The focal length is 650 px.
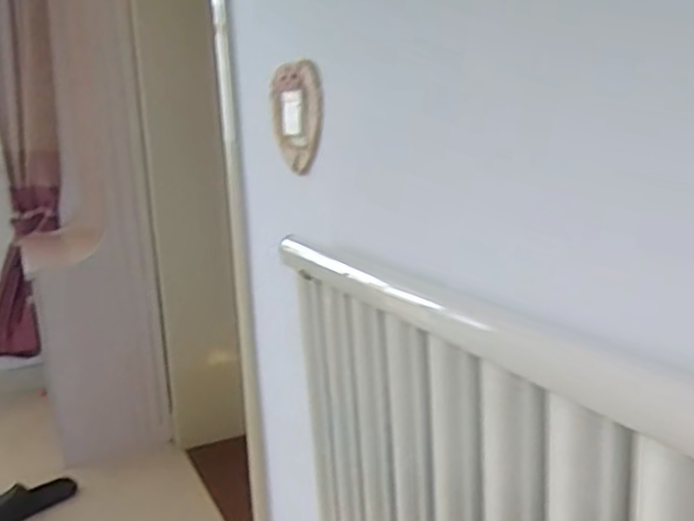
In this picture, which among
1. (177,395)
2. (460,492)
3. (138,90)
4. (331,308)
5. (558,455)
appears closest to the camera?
(558,455)

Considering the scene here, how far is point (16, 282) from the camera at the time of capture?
8.490ft

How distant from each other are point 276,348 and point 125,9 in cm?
126.7

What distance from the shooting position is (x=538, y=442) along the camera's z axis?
0.531 meters

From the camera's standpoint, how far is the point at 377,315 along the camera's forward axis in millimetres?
755

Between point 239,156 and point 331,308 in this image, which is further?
point 239,156

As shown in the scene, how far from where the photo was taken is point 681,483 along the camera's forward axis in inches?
15.96

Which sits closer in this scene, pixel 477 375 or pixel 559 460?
pixel 559 460

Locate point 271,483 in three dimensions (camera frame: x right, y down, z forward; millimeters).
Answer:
(-162, 481, 1418)

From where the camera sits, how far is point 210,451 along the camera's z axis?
2.130 metres

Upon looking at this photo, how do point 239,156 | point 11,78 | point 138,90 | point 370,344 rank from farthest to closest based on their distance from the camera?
point 11,78, point 138,90, point 239,156, point 370,344

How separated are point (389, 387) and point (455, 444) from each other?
0.137m

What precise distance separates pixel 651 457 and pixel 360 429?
19.19 inches

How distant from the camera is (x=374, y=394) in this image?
2.630 ft

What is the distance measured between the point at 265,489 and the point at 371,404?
73.5 cm

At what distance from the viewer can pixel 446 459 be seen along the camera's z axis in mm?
670

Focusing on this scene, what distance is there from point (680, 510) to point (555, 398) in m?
0.118

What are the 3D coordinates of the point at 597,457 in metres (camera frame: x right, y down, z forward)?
(0.185, 0.146, 0.470)

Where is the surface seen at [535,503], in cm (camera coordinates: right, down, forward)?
(16.1, 20.8, 54.9)

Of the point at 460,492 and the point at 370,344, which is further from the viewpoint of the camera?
the point at 370,344

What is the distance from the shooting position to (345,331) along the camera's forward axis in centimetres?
84.6

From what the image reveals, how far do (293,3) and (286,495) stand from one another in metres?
0.992

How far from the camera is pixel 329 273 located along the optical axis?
0.856m
